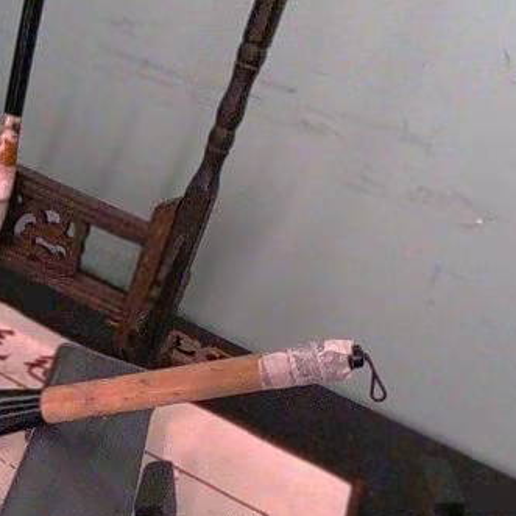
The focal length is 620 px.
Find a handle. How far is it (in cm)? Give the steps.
Position in the image: (315, 362)
Edge pixels: (41, 405), (352, 357)
Size in the image = √((352 - 41)² + (405 - 357)²) = 315 px
Actual size ≈ 11.3 cm
Distance = focal length · actual size / size in the image = 620 · 11.3 / 315 = 22.2 cm
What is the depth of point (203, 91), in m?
0.406
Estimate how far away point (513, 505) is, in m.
0.405
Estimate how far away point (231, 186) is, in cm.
42.3
